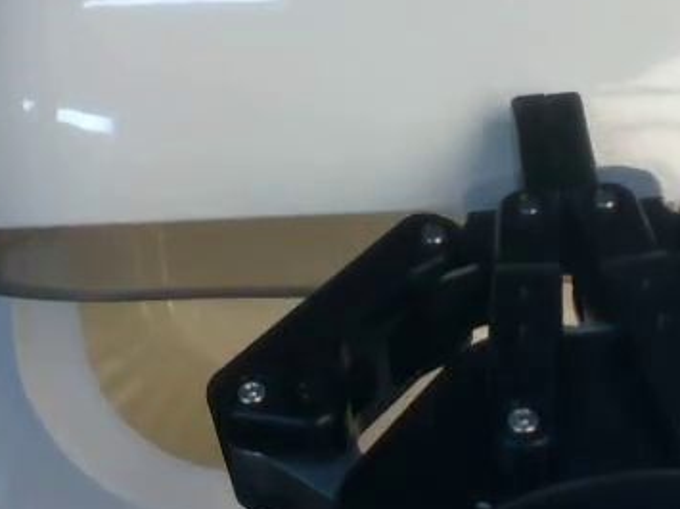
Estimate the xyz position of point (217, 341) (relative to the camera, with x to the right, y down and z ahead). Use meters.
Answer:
(-0.056, 0.040, 0.534)

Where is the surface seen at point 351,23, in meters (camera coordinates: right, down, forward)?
(0.003, -0.053, 0.271)

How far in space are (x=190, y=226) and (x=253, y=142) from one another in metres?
0.03

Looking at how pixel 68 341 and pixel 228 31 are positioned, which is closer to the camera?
pixel 228 31

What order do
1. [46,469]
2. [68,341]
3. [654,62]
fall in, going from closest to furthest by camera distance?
[654,62], [68,341], [46,469]

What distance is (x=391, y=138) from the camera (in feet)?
0.90

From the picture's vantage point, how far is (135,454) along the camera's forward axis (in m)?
0.41

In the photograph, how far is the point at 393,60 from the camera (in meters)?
0.27

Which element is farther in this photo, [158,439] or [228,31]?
[158,439]

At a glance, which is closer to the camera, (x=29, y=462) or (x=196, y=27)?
(x=196, y=27)

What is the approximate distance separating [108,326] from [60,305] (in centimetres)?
2.3

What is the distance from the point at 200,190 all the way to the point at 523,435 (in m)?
0.15

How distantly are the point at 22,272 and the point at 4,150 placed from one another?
2.9 cm

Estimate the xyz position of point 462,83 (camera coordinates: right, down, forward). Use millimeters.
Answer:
(28, -39, 270)

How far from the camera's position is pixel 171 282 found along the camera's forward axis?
10.86 inches

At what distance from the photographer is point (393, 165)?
0.27 metres

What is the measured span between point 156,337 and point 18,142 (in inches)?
8.50

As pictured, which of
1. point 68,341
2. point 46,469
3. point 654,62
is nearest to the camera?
point 654,62

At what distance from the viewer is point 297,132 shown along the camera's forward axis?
27.3 cm

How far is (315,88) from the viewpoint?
0.895 feet

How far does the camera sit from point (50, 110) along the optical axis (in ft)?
0.90

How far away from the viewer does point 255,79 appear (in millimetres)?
272

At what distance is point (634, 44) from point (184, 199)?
4.26 inches
